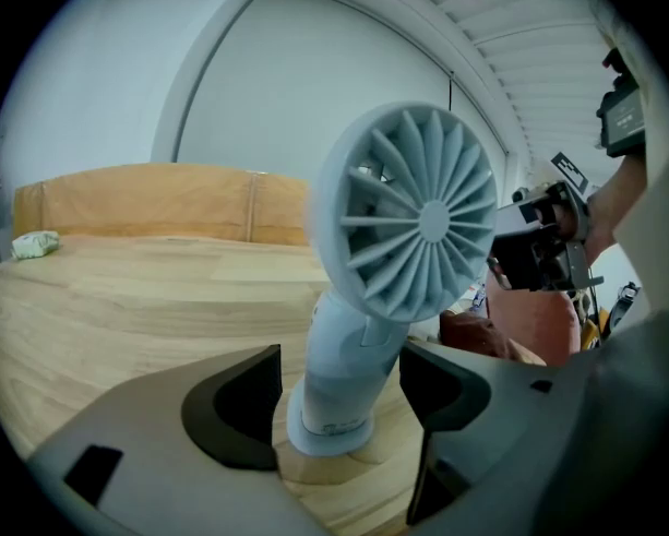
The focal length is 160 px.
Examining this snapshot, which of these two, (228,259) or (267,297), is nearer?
(267,297)

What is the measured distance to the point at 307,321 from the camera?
0.226m

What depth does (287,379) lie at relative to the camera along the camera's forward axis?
136mm

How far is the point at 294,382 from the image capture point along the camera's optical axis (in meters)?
0.134

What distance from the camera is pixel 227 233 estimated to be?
55.8 centimetres

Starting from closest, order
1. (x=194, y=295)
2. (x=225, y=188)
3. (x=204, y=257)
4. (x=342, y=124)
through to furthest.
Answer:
(x=194, y=295), (x=204, y=257), (x=225, y=188), (x=342, y=124)

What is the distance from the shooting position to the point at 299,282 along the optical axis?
0.343 m

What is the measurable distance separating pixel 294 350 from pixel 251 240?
551mm

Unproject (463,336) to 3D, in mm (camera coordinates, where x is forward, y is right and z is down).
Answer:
(188, 182, 99)

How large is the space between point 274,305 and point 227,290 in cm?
9.1

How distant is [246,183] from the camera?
533mm

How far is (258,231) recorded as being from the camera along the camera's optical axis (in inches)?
23.80

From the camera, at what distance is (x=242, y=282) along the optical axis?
0.961ft

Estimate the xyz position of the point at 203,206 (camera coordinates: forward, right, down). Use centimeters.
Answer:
(49.2, -47.8, -22.0)

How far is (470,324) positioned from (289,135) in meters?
0.960

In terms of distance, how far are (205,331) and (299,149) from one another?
0.853 metres

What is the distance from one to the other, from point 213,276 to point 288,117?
2.708 feet

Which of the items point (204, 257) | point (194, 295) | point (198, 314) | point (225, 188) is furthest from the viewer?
point (225, 188)

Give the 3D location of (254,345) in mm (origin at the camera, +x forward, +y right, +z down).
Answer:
(166, -89, 87)

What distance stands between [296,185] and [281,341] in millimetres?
607

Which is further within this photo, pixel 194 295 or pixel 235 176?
pixel 235 176

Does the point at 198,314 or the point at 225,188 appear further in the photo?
the point at 225,188

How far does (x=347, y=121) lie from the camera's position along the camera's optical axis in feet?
2.398
